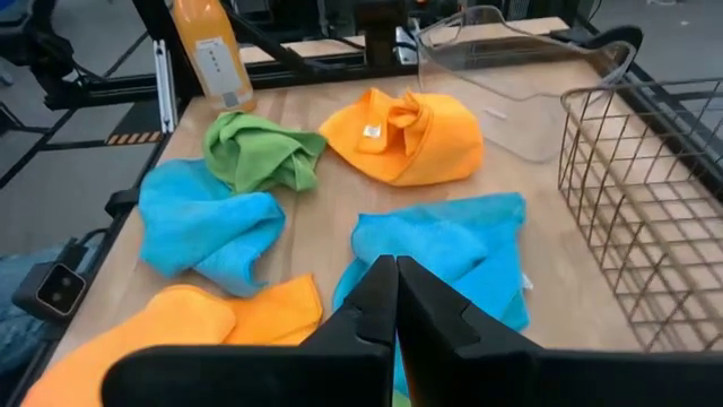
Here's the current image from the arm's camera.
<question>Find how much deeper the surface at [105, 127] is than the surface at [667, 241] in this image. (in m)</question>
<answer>~1.840m.</answer>
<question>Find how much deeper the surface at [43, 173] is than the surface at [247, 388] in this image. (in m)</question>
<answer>~1.915m.</answer>
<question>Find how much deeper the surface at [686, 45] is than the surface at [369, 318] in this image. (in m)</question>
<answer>~2.135m.</answer>
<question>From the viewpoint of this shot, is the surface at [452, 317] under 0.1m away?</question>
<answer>Yep.</answer>
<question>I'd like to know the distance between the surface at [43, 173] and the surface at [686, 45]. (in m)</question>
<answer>~3.768m.</answer>
